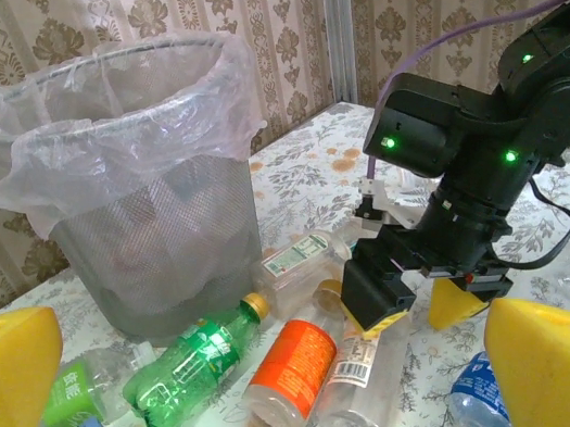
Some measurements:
Seen from the wrist camera, the green bottle at 168,390 is offset from the fingertips by 8.6 cm to the left.
Measured against the claw, the orange NFC bottle at 285,386 lies right.
The axial distance from the jaws to the orange NFC bottle at 285,386 is 16.8 cm.
